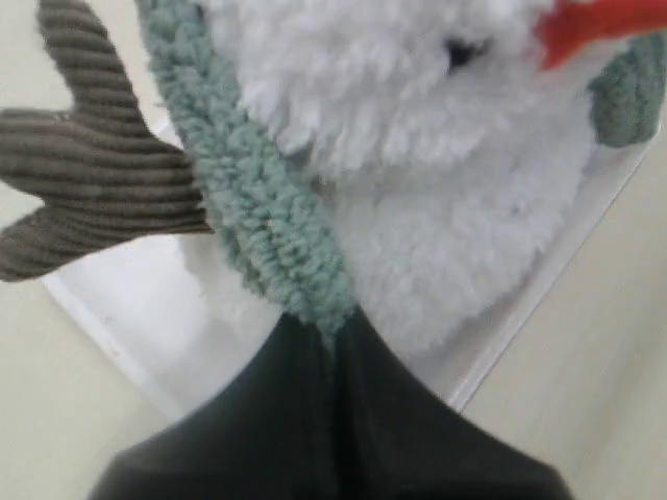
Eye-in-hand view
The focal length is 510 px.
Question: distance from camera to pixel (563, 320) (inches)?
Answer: 8.6 in, roughly.

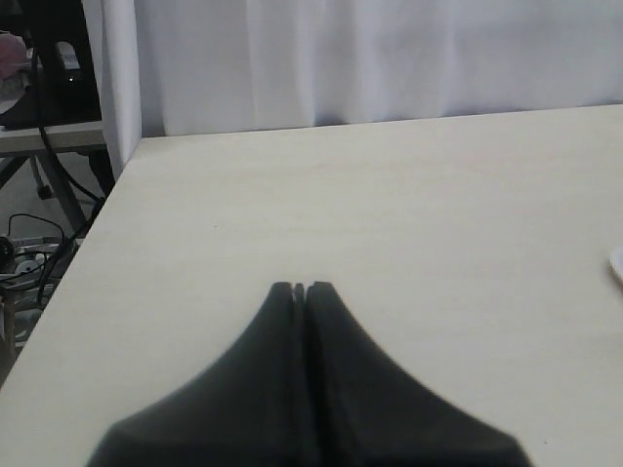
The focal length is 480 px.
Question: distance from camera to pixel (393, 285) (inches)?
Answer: 16.1 in, roughly.

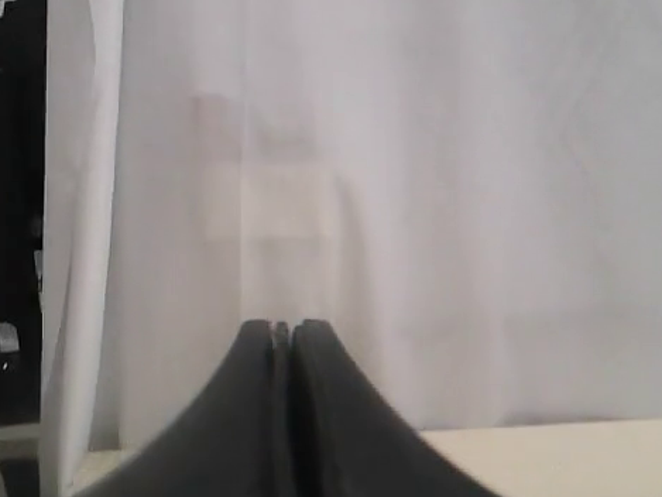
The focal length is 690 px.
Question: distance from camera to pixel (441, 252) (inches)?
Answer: 28.4 in, roughly.

